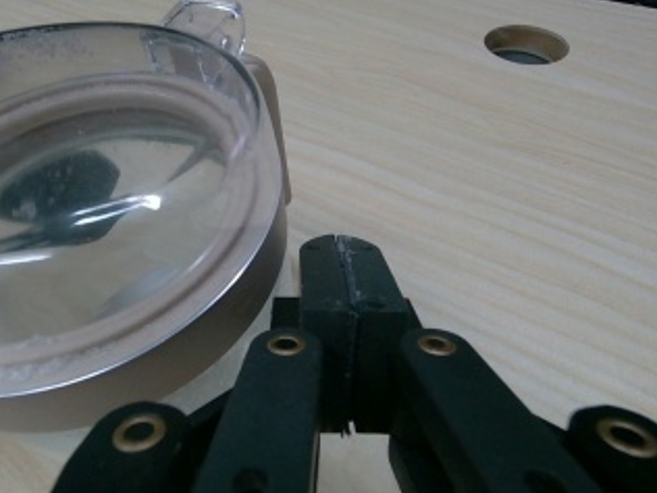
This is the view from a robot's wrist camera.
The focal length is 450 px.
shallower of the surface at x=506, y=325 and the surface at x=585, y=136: The surface at x=506, y=325
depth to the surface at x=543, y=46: 0.296 meters
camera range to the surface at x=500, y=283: 0.181 meters
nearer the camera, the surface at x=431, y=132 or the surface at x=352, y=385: The surface at x=352, y=385
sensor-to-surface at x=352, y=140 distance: 0.236 meters
